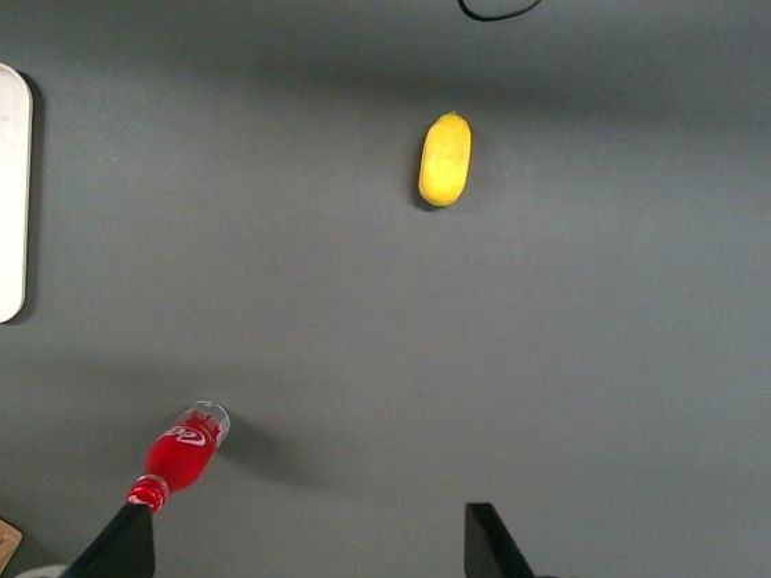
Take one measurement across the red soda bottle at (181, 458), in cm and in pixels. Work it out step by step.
Physical span ≈ 4.8 cm
Edges: (156, 442), (200, 471)
Span in the image = sqrt((200 - 156)^2 + (471 - 442)^2) = 53 px
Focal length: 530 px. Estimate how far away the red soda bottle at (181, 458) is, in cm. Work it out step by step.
Depth = focal length * physical span / span in the image = 530 * 4.8 / 53 = 48.0 cm
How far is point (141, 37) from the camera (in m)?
0.53
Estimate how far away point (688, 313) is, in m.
0.58
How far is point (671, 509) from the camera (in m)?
0.62
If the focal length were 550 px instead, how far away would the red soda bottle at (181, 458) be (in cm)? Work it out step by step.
Depth = focal length * physical span / span in the image = 550 * 4.8 / 53 = 49.8 cm
